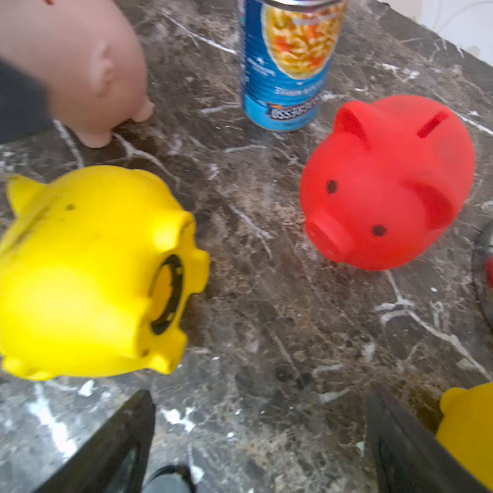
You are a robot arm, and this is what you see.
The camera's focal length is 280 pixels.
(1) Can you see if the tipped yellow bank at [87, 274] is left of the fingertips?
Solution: yes
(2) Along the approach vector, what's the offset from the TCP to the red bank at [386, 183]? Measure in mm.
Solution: Around 88 millimetres forward.
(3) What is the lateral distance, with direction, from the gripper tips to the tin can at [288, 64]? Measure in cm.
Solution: Estimate: 2.2 centimetres to the right.
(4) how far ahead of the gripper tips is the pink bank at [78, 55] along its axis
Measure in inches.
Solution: Approx. 6.5 inches.
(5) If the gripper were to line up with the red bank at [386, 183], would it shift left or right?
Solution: Looks like right.
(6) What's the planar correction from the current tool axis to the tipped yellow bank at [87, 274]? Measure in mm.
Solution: The gripper should go 78 millimetres to the left and 22 millimetres up.
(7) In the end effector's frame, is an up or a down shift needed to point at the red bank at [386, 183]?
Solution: In the gripper's frame, the vertical direction toward the red bank at [386, 183] is up.
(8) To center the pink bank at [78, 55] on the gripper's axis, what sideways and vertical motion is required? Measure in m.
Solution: In gripper coordinates, pointing the fingers straight at the pink bank at [78, 55] calls for a shift of 0.128 metres to the left and 0.113 metres up.
